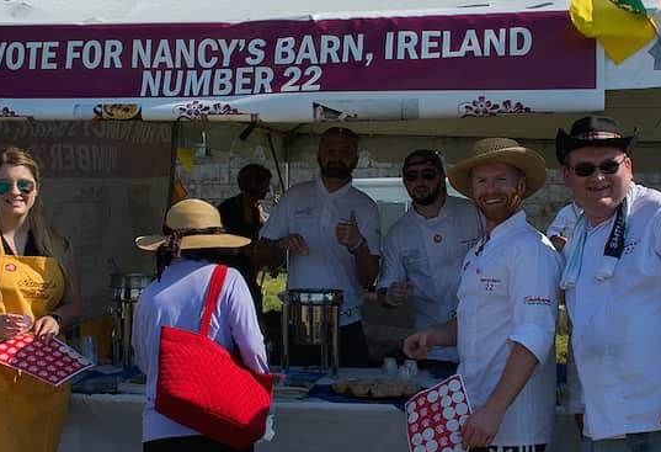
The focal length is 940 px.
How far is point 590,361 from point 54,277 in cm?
192

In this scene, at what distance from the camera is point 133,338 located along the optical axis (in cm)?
312

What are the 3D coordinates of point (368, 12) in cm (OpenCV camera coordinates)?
(15, -86, 381)

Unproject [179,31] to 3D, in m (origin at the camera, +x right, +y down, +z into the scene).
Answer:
(-0.62, -0.80, 3.86)

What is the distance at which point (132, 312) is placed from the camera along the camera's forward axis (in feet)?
13.4

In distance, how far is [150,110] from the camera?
12.4ft

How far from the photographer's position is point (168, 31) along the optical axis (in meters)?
3.87

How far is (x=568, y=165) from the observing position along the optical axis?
2.71 meters

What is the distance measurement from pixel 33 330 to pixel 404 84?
1657mm

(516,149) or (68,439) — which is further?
(68,439)

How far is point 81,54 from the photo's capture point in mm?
3906

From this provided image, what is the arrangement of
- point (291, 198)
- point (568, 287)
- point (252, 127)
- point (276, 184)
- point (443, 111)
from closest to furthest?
1. point (568, 287)
2. point (443, 111)
3. point (291, 198)
4. point (252, 127)
5. point (276, 184)

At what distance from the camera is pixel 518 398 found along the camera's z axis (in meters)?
2.86

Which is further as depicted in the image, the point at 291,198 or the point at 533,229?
the point at 291,198

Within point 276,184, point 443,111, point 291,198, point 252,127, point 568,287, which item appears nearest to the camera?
point 568,287

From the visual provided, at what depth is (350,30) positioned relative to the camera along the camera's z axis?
374 centimetres

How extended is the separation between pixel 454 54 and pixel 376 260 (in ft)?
4.39

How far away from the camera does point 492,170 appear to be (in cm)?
298

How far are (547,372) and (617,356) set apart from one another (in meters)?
0.41

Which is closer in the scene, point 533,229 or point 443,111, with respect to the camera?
point 533,229

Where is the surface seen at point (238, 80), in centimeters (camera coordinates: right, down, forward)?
(-37, -59, 380)

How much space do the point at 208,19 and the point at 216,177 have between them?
1304 cm

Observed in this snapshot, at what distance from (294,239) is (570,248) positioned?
6.87 feet
